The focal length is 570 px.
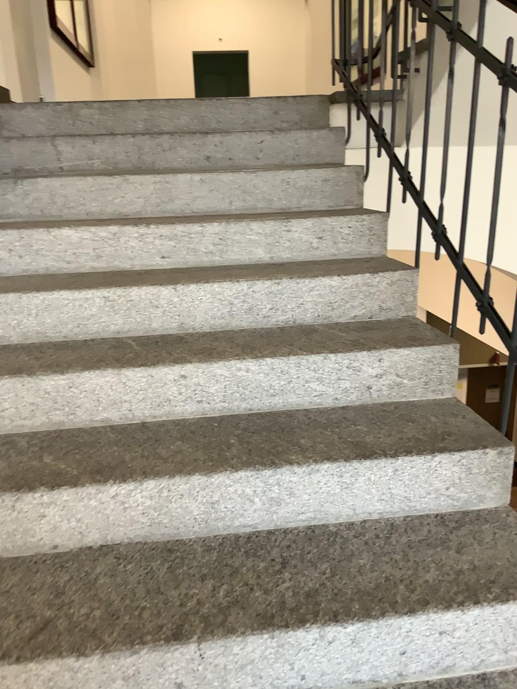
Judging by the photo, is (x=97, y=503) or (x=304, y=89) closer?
(x=97, y=503)

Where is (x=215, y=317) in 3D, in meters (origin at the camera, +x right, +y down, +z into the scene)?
(-0.13, -0.06, 1.75)

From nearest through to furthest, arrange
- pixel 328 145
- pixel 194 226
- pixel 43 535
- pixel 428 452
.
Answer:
pixel 43 535, pixel 428 452, pixel 194 226, pixel 328 145

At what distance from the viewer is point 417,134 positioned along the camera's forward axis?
8.98ft

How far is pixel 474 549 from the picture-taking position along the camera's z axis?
1.19 metres

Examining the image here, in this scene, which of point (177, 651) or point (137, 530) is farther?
point (137, 530)

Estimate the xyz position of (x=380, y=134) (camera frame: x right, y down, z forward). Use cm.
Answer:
(43, -72, 203)

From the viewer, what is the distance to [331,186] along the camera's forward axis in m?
2.29

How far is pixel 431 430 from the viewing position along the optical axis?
56.7 inches

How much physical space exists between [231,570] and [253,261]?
109 centimetres

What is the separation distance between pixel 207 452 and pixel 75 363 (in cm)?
46

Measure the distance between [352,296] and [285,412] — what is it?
48 cm

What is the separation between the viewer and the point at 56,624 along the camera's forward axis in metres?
1.03

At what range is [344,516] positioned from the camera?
1.32 metres

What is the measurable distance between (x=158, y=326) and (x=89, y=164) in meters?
1.00

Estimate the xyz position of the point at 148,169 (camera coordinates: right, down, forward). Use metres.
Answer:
(-0.45, -0.69, 2.38)

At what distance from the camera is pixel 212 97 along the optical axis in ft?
9.73

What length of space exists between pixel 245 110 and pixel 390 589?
7.70 ft

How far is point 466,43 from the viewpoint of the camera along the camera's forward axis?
1563 mm

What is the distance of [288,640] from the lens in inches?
39.8

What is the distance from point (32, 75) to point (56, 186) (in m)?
1.29

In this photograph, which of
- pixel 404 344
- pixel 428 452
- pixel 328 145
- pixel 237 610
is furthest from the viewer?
pixel 328 145
